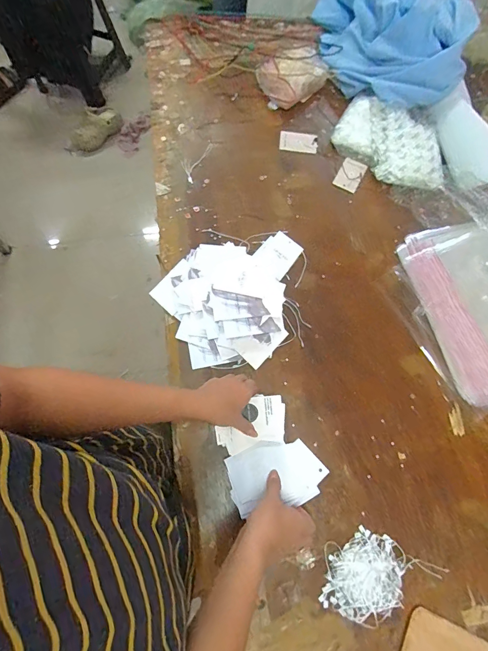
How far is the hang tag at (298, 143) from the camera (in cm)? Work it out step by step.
Opposite edges: (279, 140), (317, 145)
Physical span ≈ 8.5 cm
Span in pixels = √((317 − 279)² + (145 − 140)²) = 38 px
Focal length ≈ 350 px
Depth = focal length × physical span ÷ span in pixels = 350 × 8.5 ÷ 38 = 78.3 cm
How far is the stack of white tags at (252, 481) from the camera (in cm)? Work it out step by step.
Opposite edges: (230, 492), (328, 469)
Physical span ≈ 16.0 cm
Span in pixels = √((328 − 230)² + (492 − 469)²) = 101 px
Depth = focal length × physical span ÷ span in pixels = 350 × 16.0 ÷ 101 = 55.4 cm
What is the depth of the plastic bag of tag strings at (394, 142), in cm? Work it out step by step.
Opposite edges: (332, 133), (444, 180)
Physical span ≈ 25.7 cm
Span in pixels = √((444 − 332)² + (180 − 133)²) = 121 px
Depth = focal length × physical span ÷ span in pixels = 350 × 25.7 ÷ 121 = 74.3 cm
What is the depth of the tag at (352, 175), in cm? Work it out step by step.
Opposite edges: (357, 161), (342, 190)
Physical span ≈ 6.9 cm
Span in pixels = √((357 − 342)² + (190 − 161)²) = 33 px
Depth = focal length × physical span ÷ span in pixels = 350 × 6.9 ÷ 33 = 73.2 cm
